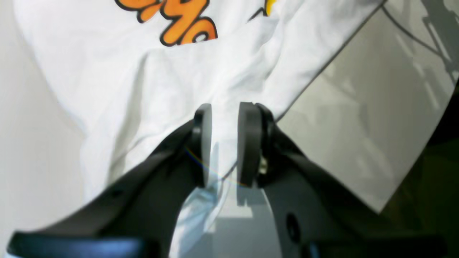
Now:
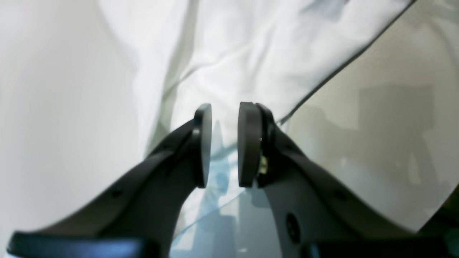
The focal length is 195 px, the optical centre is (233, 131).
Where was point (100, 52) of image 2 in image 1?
[37, 114]
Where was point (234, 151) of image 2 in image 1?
hidden
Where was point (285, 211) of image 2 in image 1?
on the gripper
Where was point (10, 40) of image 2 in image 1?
out of view
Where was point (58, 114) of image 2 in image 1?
out of view
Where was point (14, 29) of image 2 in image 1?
out of view
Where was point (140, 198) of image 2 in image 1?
on the gripper
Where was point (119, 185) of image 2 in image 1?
on the gripper
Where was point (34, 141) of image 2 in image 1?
out of view
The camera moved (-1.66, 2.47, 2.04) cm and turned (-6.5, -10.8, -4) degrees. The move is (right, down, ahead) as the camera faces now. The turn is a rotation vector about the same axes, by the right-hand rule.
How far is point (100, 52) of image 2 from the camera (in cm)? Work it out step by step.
In image 1: (37, 114)
Lens distortion: small
With the camera's turn undone = (37, 114) rotated by (6.5, 10.8, 4) degrees = (99, 85)
Shift in y = 85 - 52 = 33 px
Pixels from centre = 85 - 131 = -46 px
Depth = (focal length * move down - pixels from centre * move ahead) / shift = (195 * 2.47 - (-46) * 2.04) / 33 = (481.65 - (-93.84)) / 33 = 575.49 / 33 = 17.4 cm
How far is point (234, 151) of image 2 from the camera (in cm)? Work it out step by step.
In image 1: hidden, so can't triangulate
Depth: about 17.2 cm
